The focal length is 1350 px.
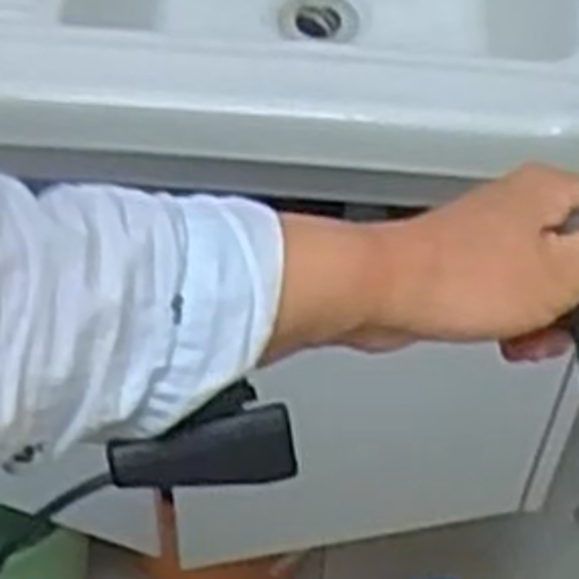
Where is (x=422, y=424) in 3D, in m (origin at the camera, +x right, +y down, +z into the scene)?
(0.099, 0.101, 1.026)

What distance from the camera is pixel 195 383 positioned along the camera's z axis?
1.551ft

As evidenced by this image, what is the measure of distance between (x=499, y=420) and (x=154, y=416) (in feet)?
1.88

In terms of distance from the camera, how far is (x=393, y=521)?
41.85 inches

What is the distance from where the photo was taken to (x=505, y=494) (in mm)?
1043

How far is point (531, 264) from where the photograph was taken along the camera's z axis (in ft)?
1.66

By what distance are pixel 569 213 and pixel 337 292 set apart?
3.85 inches

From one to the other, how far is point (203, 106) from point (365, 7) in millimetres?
356

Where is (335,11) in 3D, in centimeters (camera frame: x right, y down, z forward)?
(3.5, -21.4, 104.6)

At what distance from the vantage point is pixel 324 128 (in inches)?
29.34

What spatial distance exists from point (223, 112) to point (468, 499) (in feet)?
1.42

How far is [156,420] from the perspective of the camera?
1.560 ft

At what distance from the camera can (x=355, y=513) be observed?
1.05 metres

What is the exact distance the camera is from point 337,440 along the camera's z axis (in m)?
1.04

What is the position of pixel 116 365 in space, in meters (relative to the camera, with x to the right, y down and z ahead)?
(-0.060, 0.026, 0.464)

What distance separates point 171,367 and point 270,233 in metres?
0.06

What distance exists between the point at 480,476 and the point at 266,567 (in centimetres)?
59.6

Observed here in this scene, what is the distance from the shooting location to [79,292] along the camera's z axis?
452 millimetres
